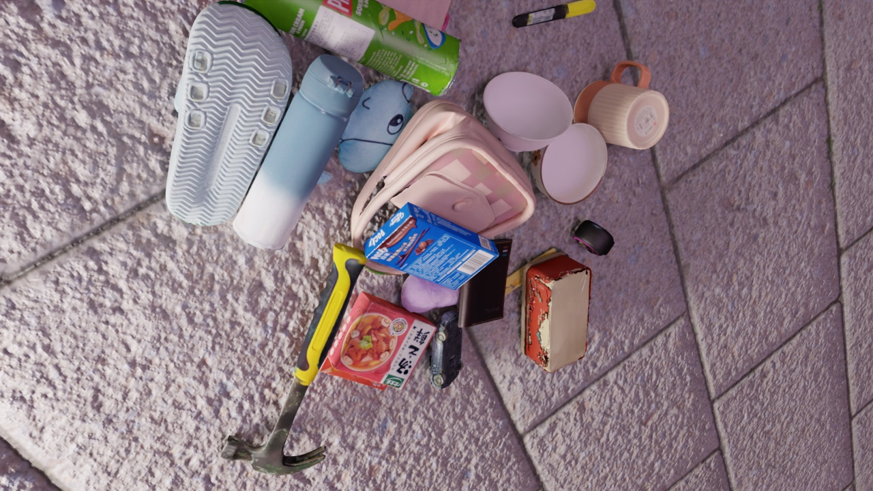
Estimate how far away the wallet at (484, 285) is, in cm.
89.0
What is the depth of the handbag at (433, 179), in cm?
78.6
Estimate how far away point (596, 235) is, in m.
0.934
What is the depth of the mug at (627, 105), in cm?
86.5
